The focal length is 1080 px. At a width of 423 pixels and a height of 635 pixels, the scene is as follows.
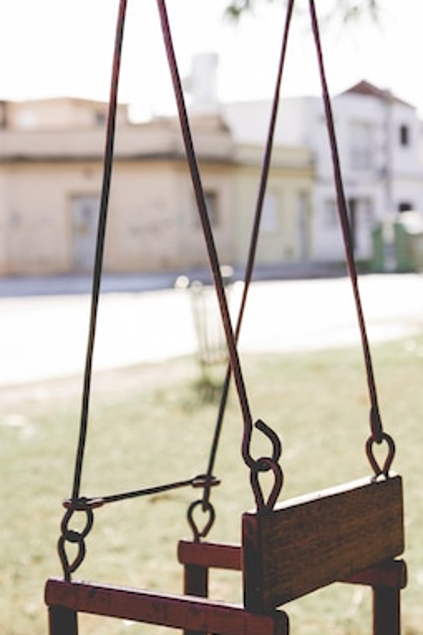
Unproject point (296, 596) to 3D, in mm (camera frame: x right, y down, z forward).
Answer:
(127, 418, 1609)

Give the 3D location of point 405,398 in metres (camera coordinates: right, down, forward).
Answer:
(1.55, 0.65, 8.59)

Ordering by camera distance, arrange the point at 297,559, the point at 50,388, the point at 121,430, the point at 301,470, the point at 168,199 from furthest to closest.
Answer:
the point at 168,199 → the point at 50,388 → the point at 121,430 → the point at 301,470 → the point at 297,559

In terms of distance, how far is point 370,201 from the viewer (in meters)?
36.3

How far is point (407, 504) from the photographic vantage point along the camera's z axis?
214 inches

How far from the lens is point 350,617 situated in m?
4.03

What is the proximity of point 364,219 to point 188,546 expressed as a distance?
114 feet

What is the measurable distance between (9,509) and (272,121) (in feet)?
13.2

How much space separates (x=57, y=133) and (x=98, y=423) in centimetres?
1967

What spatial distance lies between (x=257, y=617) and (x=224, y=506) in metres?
4.08

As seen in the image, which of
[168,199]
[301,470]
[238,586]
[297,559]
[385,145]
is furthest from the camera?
[385,145]

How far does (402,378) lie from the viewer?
9587 mm

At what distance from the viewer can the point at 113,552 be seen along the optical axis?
4.86 metres

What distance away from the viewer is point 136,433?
7.48m

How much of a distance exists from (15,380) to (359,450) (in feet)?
14.1

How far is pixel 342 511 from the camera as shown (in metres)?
1.75

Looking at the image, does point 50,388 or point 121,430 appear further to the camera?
point 50,388

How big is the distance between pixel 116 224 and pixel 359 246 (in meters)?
10.9

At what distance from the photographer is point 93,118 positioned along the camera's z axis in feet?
120

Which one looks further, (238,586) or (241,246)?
(241,246)

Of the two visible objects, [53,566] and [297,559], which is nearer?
[297,559]

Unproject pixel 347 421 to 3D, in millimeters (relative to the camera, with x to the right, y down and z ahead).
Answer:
(985, 757, 7775)

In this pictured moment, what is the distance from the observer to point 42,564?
4.81 meters
